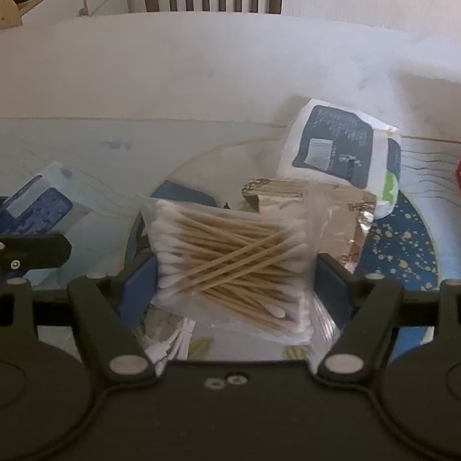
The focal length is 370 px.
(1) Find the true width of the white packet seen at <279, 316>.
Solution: 5.5cm
